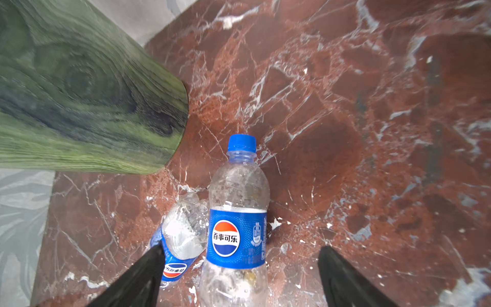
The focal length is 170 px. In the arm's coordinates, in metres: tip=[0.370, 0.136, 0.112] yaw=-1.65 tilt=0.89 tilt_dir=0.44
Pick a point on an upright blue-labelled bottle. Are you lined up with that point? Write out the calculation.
Upright blue-labelled bottle: at (237, 225)
Where the gripper would land if it went straight down: (288, 231)
Error right in the picture ≈ -0.027 m
Error up in the picture ≈ 0.008 m
Picture right, in the arm's axes = (cos(yaw), sin(yaw)) = (cos(-1.65), sin(-1.65)) = (-0.079, -0.997)
Picture up, in the arm's axes = (-sin(yaw), cos(yaw)) = (0.997, -0.079)
Move = error right × picture right + error up × picture up = -0.027 × (-0.079, -0.997) + 0.008 × (0.997, -0.079) = (0.010, 0.026) m
Target = tip + move = (0.370, 0.136) + (0.010, 0.026) = (0.380, 0.162) m
Distance to move = √(0.010² + 0.026²) = 0.028 m
Lined up (within 0.02 m)? 0.028 ≥ 0.02, so no
